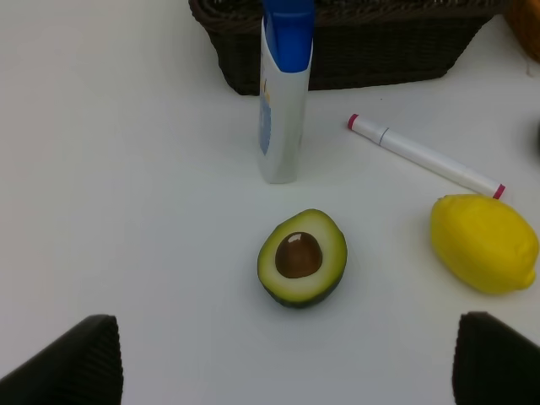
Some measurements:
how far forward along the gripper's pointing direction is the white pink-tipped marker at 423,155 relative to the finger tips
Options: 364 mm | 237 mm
364 mm
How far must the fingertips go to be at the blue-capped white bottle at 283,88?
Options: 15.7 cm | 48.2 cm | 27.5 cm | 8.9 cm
27.5 cm
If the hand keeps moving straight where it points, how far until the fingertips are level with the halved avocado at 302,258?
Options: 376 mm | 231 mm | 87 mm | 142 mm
231 mm
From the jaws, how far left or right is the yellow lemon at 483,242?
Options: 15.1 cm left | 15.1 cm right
15.1 cm right
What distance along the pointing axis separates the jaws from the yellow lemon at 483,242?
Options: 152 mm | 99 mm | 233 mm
233 mm
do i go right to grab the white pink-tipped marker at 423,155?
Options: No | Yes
Yes
